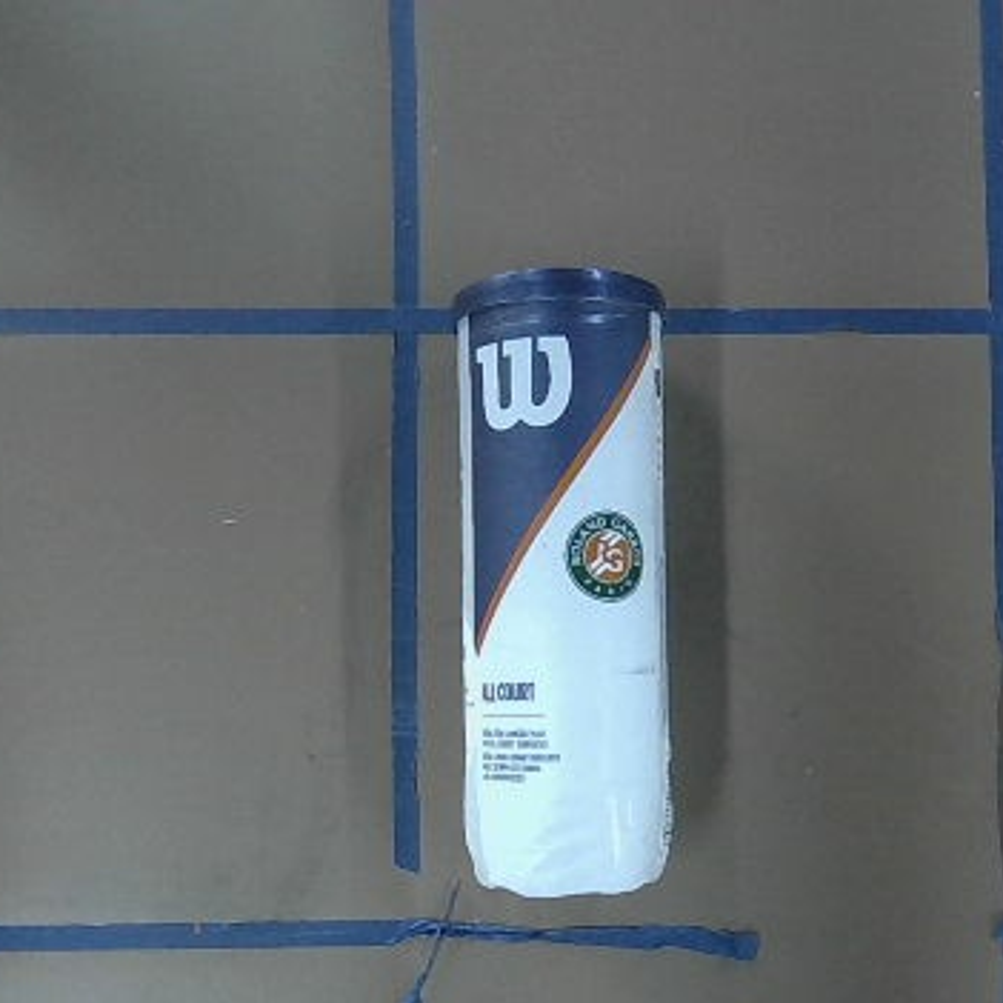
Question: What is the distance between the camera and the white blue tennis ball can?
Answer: Around 443 mm

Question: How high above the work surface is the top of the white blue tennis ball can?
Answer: Around 75 mm

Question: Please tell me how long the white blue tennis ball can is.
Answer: Around 210 mm

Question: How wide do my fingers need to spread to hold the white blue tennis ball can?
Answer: Around 69 mm

